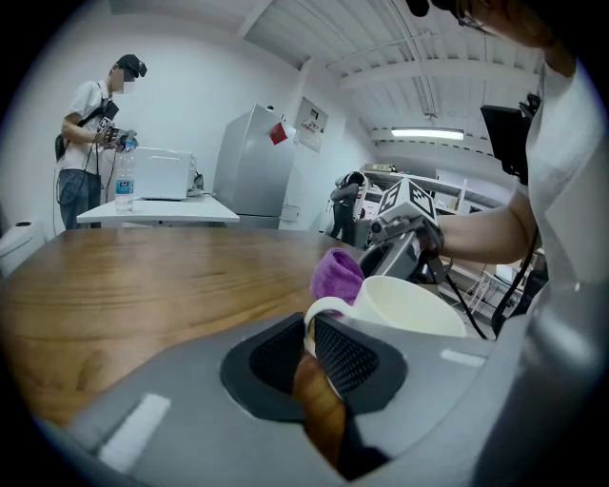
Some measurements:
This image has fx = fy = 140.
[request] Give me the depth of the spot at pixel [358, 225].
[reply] I'd estimate 1.28 meters.
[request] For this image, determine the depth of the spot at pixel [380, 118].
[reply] Looks like 2.29 meters.
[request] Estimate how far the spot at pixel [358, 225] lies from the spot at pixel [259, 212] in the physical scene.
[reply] Somewhere around 0.90 meters.
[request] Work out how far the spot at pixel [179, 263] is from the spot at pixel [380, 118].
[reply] Looks like 3.84 meters.
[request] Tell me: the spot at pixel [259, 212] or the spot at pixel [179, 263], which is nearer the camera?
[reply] Going with the spot at pixel [179, 263].
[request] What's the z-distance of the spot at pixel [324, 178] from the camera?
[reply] It's roughly 2.18 meters from the lens.
